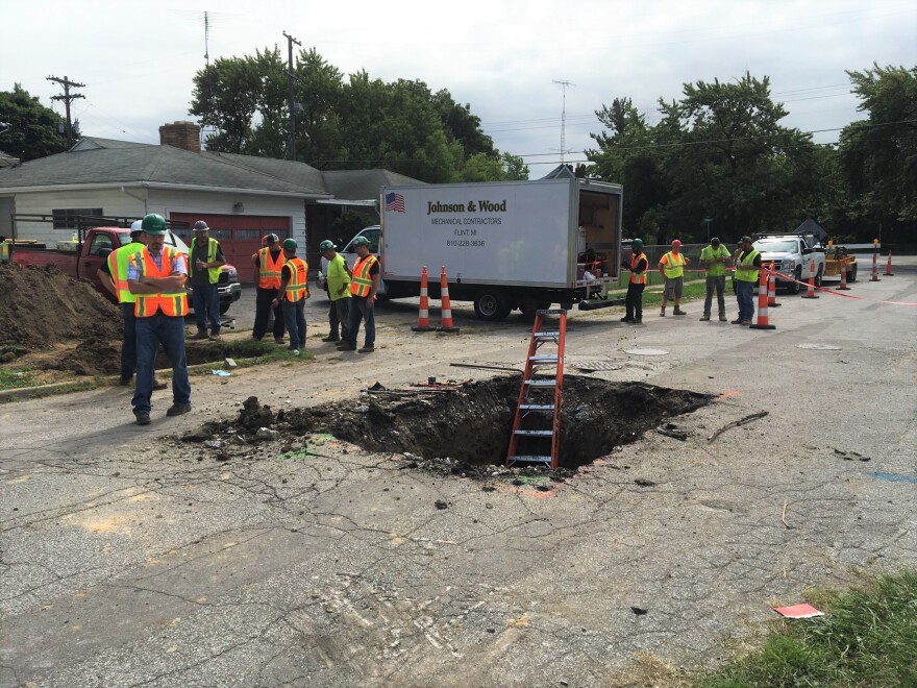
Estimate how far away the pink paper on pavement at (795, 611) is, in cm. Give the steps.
Opposite edges: (777, 613), (819, 610)
Real span: about 20.8 cm
Span in the image = sqrt((819 - 777)^2 + (613 - 610)^2) = 42 px
Focal length: about 760 px
Depth = focal length * real span / span in the image = 760 * 20.8 / 42 = 376.4 cm
